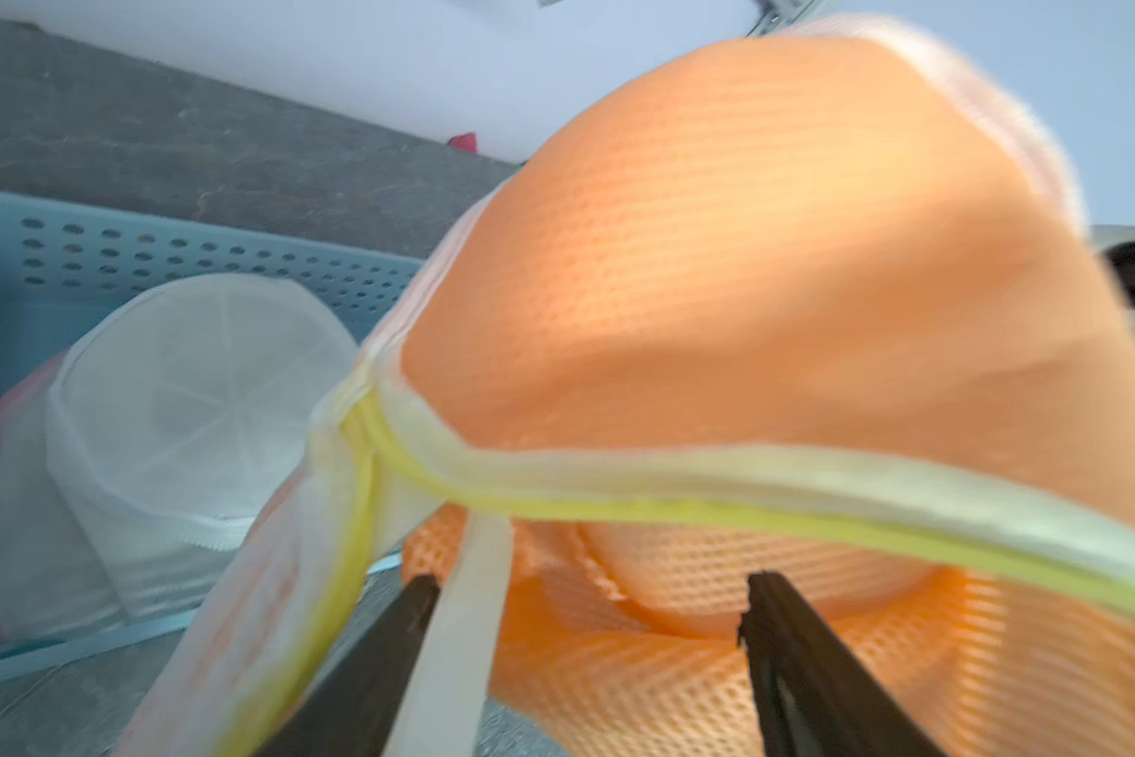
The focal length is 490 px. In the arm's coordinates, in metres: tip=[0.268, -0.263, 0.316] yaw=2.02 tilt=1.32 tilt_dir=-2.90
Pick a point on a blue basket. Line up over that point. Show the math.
Blue basket: pixel (25, 265)
Going straight down, the gripper lands at: (238, 754)
Gap right in the image ≈ -0.201 m
Gap up in the image ≈ 0.184 m
Image right, in the arm's axes = (cos(yaw), sin(yaw)) = (cos(2.02), sin(2.02)) = (-0.434, 0.901)
Image up, in the arm's axes = (-sin(yaw), cos(yaw)) = (-0.901, -0.434)
Move = gap right × image right + gap up × image up = -0.201 × (-0.434, 0.901) + 0.184 × (-0.901, -0.434) = (-0.079, -0.261) m
Target = tip + move = (0.268, -0.263) + (-0.079, -0.261) = (0.189, -0.524) m
Distance to move = √((-0.079)² + (-0.261)²) = 0.273 m
Lined up already (within 0.02 m)? 0.273 ≥ 0.02, so no
